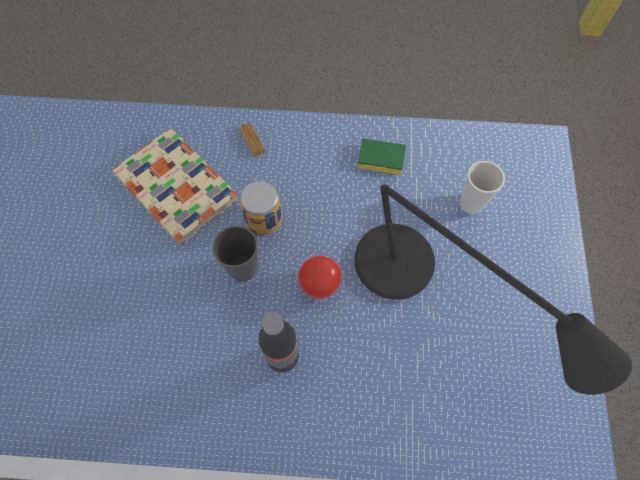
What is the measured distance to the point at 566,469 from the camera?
3.007ft

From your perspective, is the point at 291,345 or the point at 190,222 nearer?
the point at 291,345

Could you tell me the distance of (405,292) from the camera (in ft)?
3.36

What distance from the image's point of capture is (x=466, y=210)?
3.632ft

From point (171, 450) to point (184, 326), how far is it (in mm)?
216

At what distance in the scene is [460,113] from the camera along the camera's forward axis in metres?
2.29

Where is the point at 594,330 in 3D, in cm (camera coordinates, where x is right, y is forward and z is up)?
(36.5, 72.3, -12.0)

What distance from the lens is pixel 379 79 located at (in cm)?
236.7

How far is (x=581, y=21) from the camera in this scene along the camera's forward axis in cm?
246.6

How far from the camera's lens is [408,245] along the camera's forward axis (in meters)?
1.06

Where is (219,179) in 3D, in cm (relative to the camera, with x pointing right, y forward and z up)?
(-20.7, 111.8, 12.4)

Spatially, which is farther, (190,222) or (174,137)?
(174,137)

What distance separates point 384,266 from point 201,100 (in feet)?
5.13

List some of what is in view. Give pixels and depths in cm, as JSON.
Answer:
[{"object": "cup", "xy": [237, 252], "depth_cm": 105.4}]

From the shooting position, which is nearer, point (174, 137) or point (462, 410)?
point (462, 410)

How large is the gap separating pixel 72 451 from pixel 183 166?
57.0 cm

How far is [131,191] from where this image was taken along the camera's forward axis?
111.1 centimetres

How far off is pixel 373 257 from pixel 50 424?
0.65 meters
